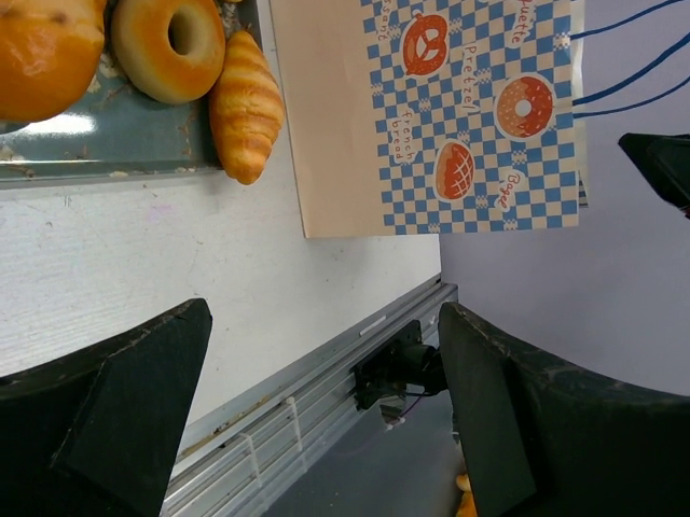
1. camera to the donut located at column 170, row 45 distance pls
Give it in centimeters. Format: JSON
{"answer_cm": 32.2}
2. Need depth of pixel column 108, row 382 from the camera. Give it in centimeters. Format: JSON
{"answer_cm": 8.7}
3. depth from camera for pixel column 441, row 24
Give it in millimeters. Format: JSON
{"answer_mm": 367}
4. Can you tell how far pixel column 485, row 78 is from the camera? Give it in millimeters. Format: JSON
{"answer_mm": 352}
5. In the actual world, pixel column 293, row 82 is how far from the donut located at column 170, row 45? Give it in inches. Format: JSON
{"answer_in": 6.2}
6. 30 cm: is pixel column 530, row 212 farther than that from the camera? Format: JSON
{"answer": true}
